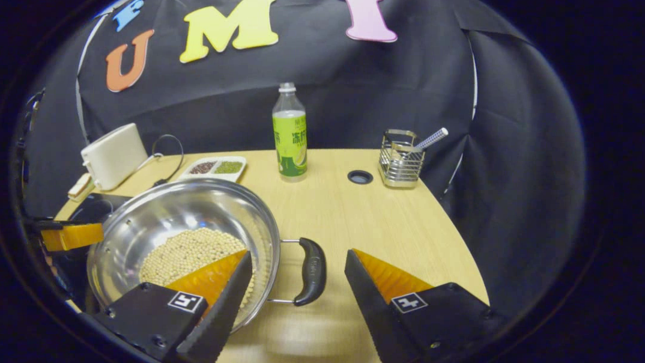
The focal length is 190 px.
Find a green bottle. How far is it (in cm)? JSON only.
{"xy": [289, 113], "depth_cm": 32.0}
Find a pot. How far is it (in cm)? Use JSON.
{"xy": [198, 203], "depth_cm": 27.0}
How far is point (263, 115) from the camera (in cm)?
59.6
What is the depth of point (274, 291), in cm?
19.3
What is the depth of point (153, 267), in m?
0.186
